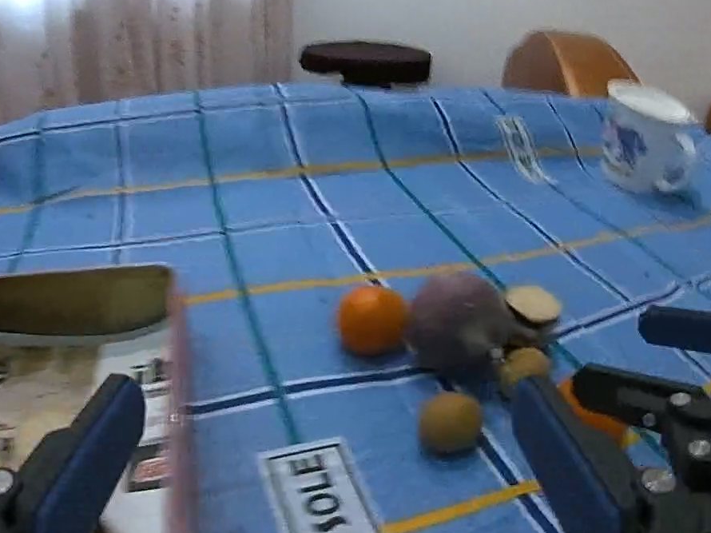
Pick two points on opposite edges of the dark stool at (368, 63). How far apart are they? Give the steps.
Real size ≈ 57.7 cm
Edges: (299, 58), (430, 68)
Apparent size = sqrt((430 - 299)^2 + (68 - 58)^2) = 131 px
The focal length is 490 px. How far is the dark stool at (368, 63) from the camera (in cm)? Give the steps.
Depth = focal length * real size / apparent size = 490 * 57.7 / 131 = 215.8 cm
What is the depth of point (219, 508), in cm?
16.5
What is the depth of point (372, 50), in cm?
214.7
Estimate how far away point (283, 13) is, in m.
2.271
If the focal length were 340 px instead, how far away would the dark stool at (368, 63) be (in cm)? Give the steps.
Depth = focal length * real size / apparent size = 340 * 57.7 / 131 = 149.8 cm
